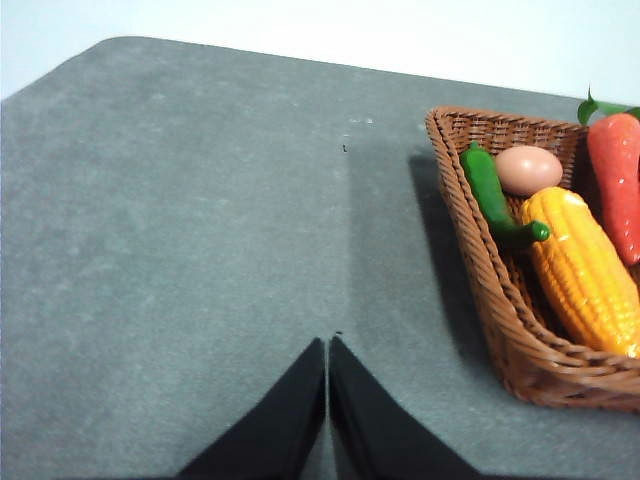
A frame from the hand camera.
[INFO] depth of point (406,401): 247 mm
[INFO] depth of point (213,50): 688 mm
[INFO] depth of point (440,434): 234 mm
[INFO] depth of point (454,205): 296 mm
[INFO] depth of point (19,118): 443 mm
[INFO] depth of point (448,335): 288 mm
